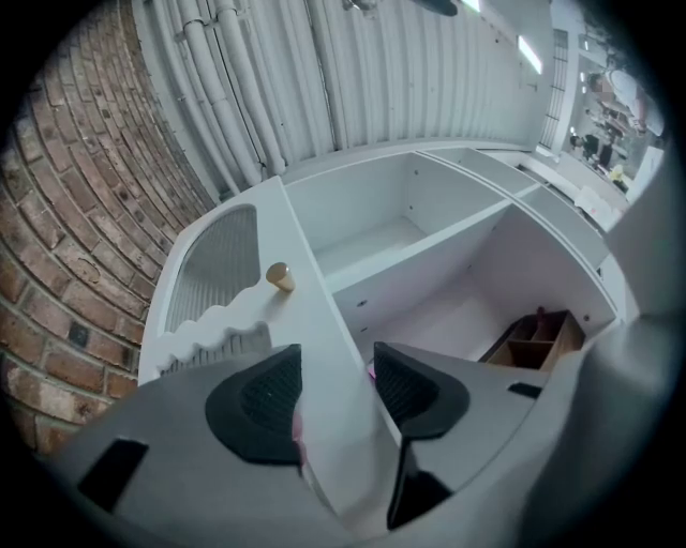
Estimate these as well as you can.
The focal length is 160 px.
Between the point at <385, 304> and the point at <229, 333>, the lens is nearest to the point at <229, 333>.
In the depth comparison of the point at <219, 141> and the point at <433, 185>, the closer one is the point at <433, 185>.
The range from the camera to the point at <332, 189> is 16.1 inches.
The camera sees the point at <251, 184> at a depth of 30.8 inches.
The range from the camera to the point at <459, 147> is 16.9 inches.
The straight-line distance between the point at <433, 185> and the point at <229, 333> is 21.3 inches.
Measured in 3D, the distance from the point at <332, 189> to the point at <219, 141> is 30.1 inches.
